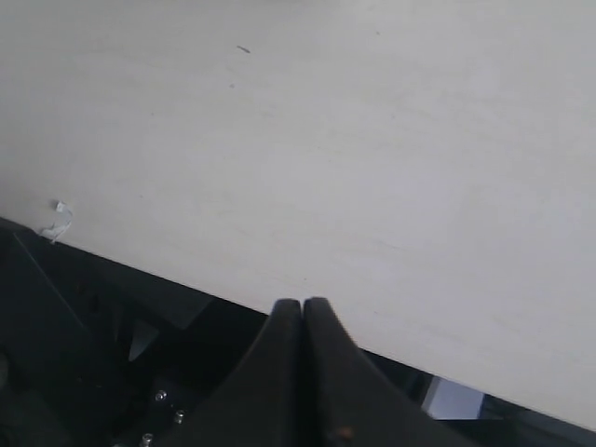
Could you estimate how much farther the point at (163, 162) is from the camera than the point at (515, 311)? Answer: 106 mm
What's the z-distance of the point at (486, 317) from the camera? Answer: 333 mm
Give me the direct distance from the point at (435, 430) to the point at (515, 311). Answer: 298 mm
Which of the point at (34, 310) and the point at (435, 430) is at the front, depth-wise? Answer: The point at (435, 430)
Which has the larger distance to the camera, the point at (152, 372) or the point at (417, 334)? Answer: The point at (152, 372)
